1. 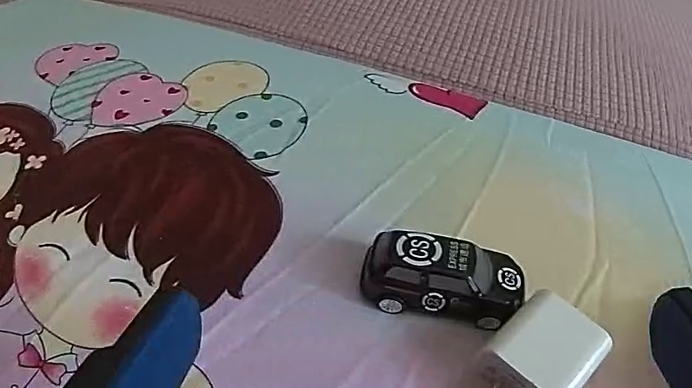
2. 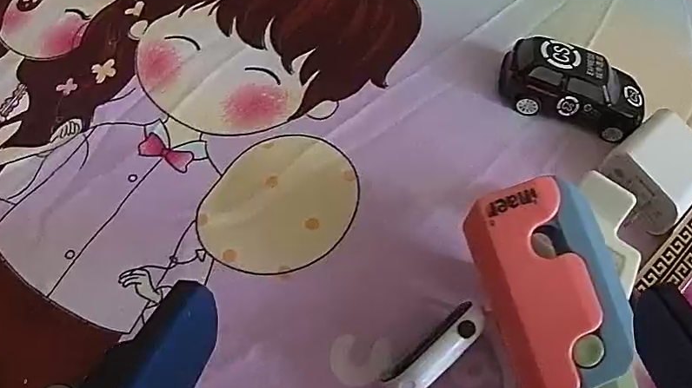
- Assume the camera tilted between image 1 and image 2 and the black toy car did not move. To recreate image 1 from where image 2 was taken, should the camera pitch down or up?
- Up
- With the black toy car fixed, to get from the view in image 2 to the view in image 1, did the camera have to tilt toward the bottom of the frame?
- No
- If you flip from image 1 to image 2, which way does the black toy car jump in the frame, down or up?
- Up
